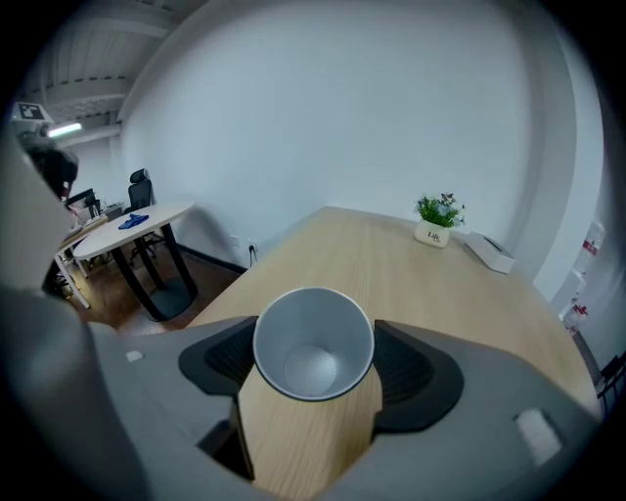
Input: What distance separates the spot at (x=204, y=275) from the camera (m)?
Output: Roughly 1.368 meters.
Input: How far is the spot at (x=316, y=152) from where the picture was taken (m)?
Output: Roughly 0.695 meters.
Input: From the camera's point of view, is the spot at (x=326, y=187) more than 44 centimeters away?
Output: Yes.
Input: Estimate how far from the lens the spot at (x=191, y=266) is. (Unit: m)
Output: Roughly 1.460 meters.
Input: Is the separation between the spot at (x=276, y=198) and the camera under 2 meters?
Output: Yes.
